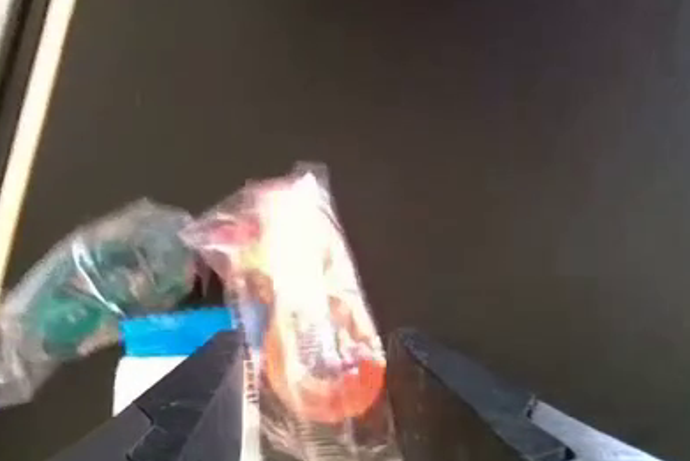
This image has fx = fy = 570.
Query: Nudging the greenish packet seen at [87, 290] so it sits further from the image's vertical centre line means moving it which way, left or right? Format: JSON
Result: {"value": "left"}
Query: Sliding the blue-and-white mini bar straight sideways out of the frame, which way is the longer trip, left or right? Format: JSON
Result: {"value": "right"}
